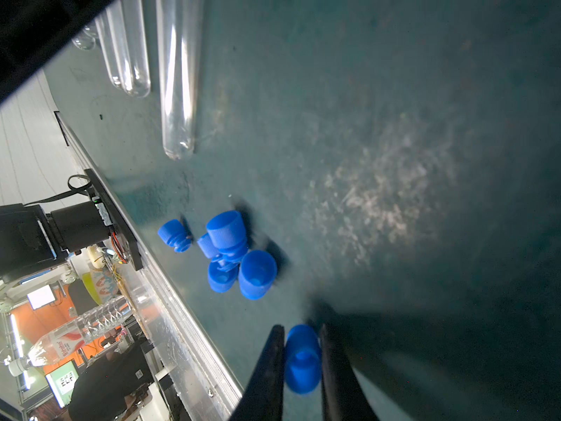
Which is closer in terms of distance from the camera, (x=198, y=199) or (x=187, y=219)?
(x=198, y=199)

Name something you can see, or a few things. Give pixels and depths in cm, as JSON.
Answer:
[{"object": "blue stopper", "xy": [303, 360], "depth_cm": 8.3}]

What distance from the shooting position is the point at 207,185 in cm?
13.5

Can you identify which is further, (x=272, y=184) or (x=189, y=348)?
(x=189, y=348)

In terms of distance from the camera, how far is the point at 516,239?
0.044m

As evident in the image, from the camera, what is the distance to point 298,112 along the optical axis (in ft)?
0.238

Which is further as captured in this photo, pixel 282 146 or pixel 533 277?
pixel 282 146

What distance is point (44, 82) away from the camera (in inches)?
19.39

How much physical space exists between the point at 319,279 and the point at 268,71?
7.1cm

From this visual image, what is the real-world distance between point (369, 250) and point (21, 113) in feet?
2.303

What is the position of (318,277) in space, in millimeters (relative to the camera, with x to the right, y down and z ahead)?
(15, 24, 92)

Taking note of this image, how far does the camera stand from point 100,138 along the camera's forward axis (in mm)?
307

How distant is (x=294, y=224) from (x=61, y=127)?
674 mm

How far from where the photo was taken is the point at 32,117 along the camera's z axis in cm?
50.9

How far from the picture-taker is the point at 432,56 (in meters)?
0.044

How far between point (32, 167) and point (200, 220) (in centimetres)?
62.4

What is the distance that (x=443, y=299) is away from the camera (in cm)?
5.9

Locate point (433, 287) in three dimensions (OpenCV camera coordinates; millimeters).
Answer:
(40, 19, 60)
